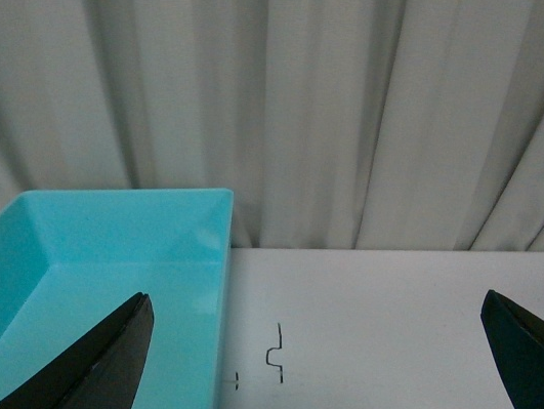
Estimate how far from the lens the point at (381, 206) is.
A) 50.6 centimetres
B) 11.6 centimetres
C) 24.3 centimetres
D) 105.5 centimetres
A
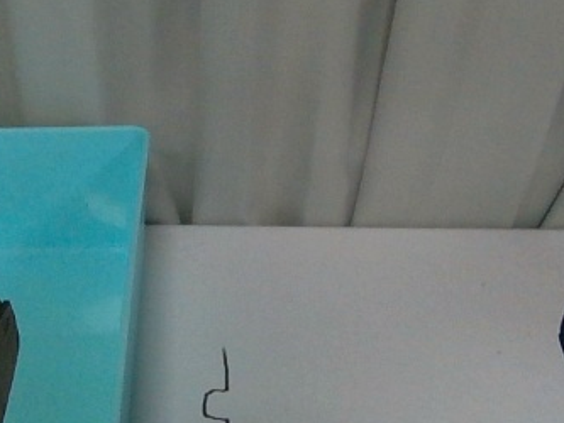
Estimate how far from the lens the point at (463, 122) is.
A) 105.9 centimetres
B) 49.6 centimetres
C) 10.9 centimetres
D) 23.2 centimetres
B
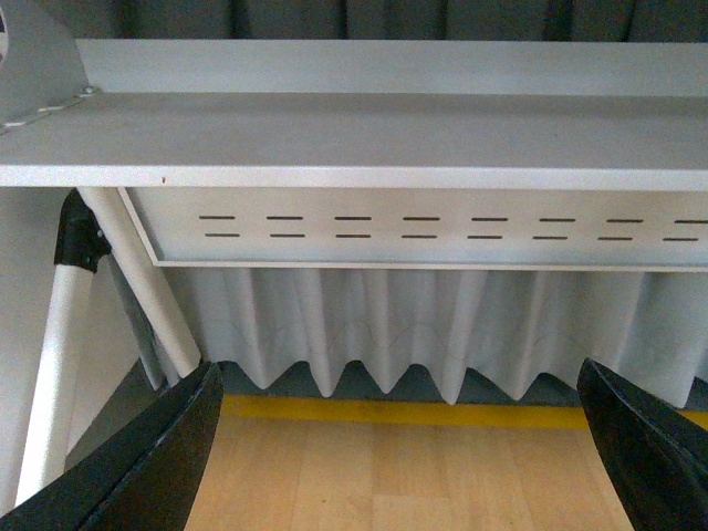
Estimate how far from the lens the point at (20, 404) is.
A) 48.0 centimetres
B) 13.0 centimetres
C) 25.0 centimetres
A
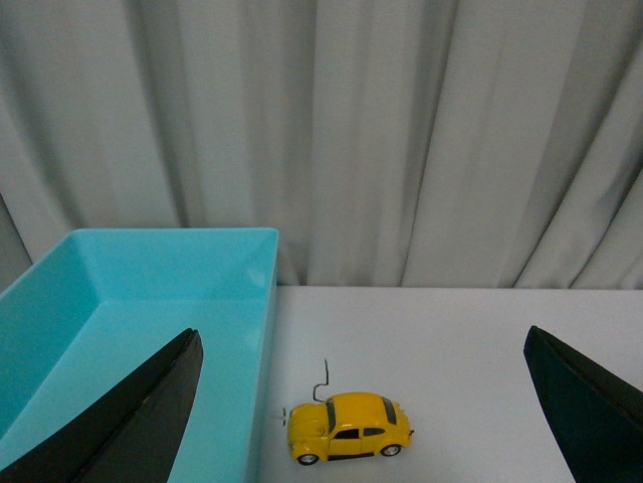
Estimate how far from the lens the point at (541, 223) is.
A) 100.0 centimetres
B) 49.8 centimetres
B
